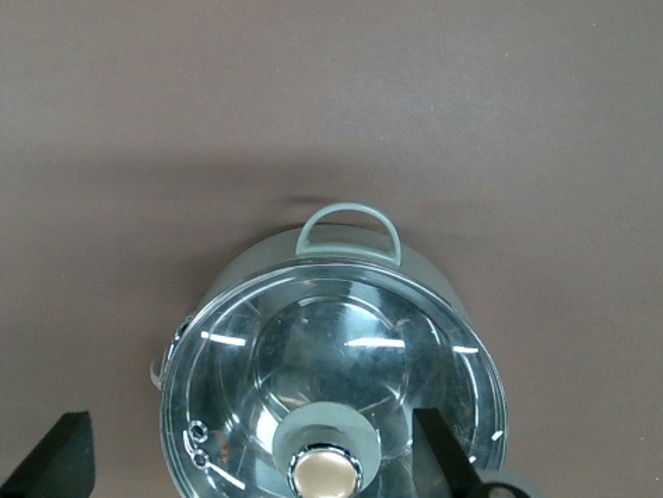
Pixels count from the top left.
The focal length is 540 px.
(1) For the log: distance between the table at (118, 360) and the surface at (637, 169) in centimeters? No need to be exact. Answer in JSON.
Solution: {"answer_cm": 50}
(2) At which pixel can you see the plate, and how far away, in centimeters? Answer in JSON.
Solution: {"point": null, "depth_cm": null}
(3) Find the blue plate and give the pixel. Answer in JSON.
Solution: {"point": null}
